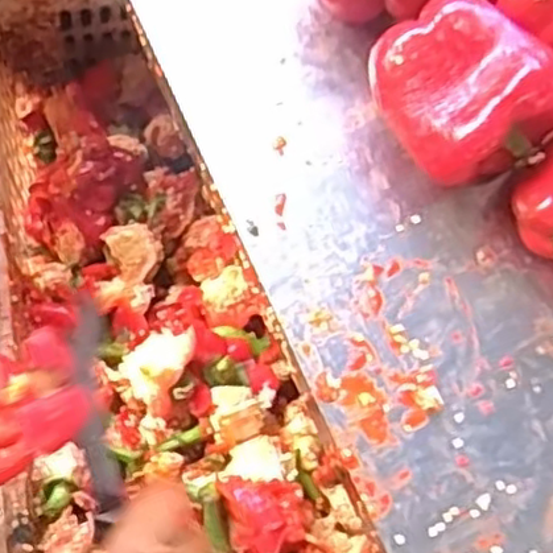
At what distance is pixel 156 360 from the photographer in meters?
0.532

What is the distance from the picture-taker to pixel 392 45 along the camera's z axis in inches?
18.30

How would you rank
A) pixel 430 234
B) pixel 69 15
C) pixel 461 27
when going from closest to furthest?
pixel 461 27 < pixel 430 234 < pixel 69 15

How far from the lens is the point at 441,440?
469 millimetres

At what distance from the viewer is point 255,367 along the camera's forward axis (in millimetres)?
568

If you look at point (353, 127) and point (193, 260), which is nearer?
point (353, 127)

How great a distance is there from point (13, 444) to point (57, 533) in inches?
7.55

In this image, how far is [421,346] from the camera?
0.479 m

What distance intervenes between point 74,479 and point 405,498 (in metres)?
0.228

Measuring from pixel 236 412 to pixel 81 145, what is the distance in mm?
251

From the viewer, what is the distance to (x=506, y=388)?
48.3 centimetres

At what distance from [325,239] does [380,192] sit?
4.5 centimetres

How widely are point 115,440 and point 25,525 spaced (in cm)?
8.5

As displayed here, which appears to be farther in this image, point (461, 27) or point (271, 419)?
point (271, 419)

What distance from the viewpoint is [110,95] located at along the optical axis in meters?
0.710

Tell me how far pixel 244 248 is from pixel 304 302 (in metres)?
0.046

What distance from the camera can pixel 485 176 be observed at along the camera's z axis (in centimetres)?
50.9

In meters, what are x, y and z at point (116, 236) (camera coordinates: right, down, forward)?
(-0.124, -0.031, 0.634)

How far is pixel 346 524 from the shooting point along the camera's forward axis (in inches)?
21.00

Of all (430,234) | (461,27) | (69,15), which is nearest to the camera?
(461,27)

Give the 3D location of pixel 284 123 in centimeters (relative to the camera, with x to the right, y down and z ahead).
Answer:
(0.4, -9.0, 49.9)

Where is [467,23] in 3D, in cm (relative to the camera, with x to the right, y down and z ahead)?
(9.8, -13.1, 45.3)

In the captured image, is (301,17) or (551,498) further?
(301,17)
